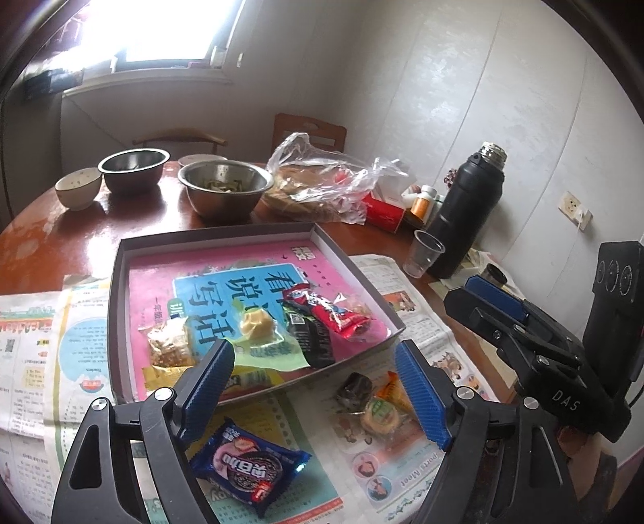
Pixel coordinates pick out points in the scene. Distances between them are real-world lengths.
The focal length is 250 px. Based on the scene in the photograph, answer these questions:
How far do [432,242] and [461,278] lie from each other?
13.9 centimetres

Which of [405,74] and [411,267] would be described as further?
[405,74]

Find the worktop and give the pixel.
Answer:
(80, 230)

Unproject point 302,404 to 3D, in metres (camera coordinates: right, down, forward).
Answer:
(-0.013, 0.122, 0.215)

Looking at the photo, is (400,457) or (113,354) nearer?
(113,354)

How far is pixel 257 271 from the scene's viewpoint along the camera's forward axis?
1.056ft

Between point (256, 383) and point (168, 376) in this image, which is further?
point (256, 383)

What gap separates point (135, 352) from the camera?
183 mm

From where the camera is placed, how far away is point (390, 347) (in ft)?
0.988

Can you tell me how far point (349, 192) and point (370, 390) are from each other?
30.5cm

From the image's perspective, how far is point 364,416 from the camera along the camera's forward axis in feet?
0.662

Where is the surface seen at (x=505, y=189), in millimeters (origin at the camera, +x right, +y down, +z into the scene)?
(643, -294, 628)

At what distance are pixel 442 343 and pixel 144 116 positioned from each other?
1441 mm

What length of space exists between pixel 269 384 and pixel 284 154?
38.2 cm

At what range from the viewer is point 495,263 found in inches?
25.42

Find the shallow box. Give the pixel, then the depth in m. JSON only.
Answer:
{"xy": [120, 290], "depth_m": 0.213}

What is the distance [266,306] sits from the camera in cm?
28.2

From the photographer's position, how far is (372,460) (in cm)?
18.4

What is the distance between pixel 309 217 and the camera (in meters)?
0.489
